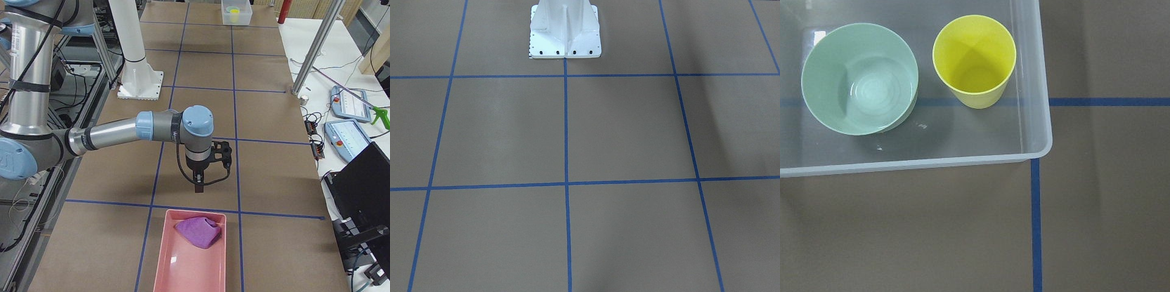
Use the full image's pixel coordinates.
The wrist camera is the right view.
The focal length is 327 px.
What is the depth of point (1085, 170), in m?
0.373
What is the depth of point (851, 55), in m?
0.377
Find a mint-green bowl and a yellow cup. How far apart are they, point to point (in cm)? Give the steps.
Mint-green bowl: at (860, 78), depth ~ 38.2 cm
Yellow cup: at (975, 60), depth ~ 37.2 cm
Offset across the image ~ 13.6 cm
Depth offset = 38.2 - 37.2 = 1.0 cm
Total distance = sqrt(offset across the image**2 + depth offset**2) = sqrt(13.6**2 + 1.0**2) = 13.6 cm
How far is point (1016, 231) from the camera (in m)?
0.364
